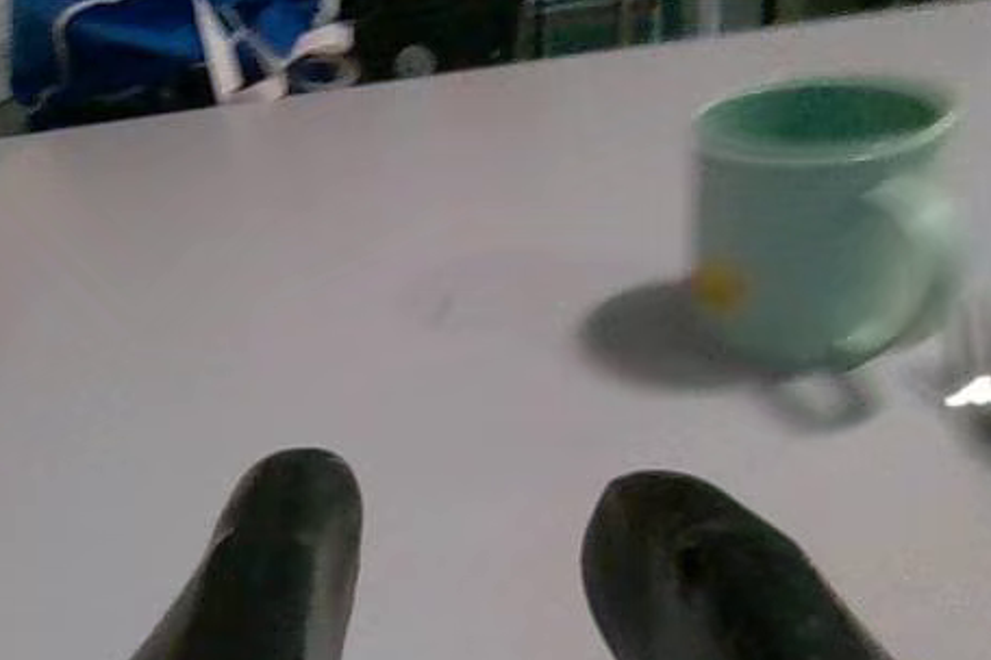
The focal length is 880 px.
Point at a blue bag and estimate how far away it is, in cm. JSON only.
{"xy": [120, 29], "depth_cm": 82.7}
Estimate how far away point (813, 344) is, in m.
0.28
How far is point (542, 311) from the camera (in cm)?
35.3
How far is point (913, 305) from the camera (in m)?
0.27
